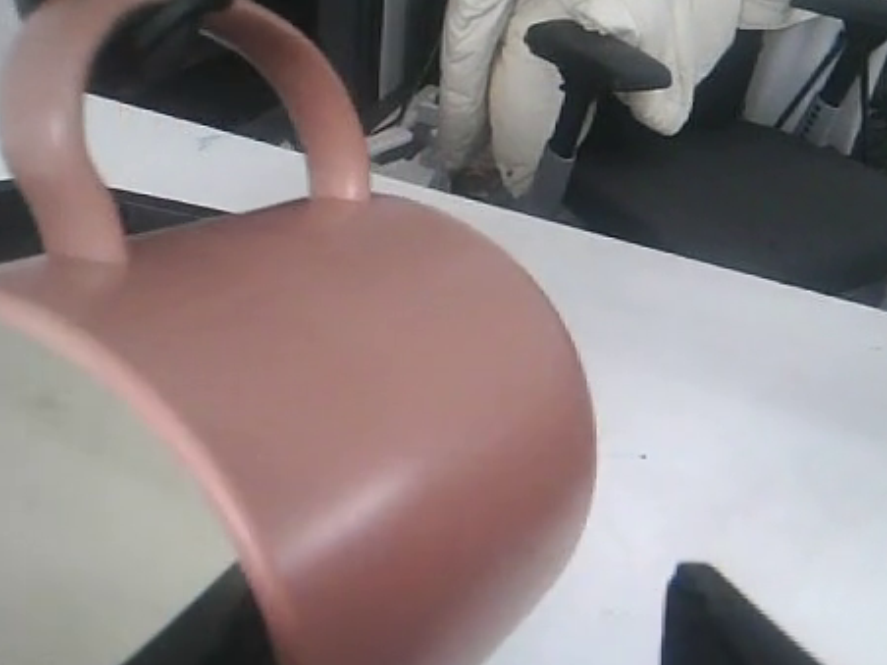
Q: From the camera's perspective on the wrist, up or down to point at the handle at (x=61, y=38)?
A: Up.
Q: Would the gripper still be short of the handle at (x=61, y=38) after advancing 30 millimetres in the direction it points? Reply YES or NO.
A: NO.
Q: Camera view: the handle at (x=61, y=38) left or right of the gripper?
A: Left.
